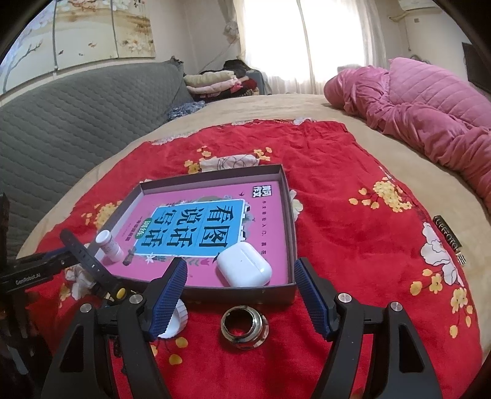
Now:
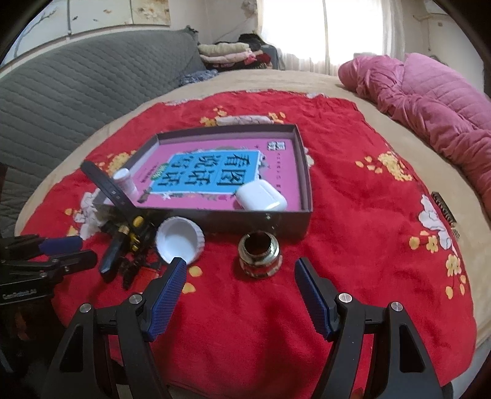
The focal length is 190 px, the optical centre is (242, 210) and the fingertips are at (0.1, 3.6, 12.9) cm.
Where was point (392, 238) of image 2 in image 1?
[392, 289]
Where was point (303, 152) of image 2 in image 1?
[289, 199]
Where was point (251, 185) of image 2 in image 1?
[233, 250]
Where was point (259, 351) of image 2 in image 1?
out of view
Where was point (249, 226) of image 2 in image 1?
[231, 298]
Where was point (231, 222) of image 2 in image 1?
[213, 295]
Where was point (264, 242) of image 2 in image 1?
[246, 322]
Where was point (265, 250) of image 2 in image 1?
[247, 330]
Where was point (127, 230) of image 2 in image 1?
[112, 300]
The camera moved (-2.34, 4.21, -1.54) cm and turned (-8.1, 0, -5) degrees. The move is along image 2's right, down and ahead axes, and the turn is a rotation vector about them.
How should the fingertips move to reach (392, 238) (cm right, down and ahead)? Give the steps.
Match in image 1: (392, 289)
Lens distortion: too large to triangulate
Depth by eye ≈ 16.1 cm
Right of the camera ≈ 16.8 cm
Down from the camera ≈ 3.1 cm
Offset = (right, down, depth) - fingertips = (16.8, 3.1, 16.1) - (0.1, 3.6, 12.9) = (16.7, -0.5, 3.2) cm
Would closing now pinch that exact spot? no
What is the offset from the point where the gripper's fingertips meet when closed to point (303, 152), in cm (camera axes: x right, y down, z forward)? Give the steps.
Match in image 1: (289, 199)
Lens distortion: too large to triangulate
Depth by eye ≈ 25.1 cm
Right of the camera ≈ 8.6 cm
Down from the camera ≈ -8.3 cm
Offset = (right, down, depth) - fingertips = (8.6, -8.3, 25.1) - (0.1, 3.6, 12.9) = (8.5, -11.9, 12.2) cm
Would closing now pinch that exact spot? no
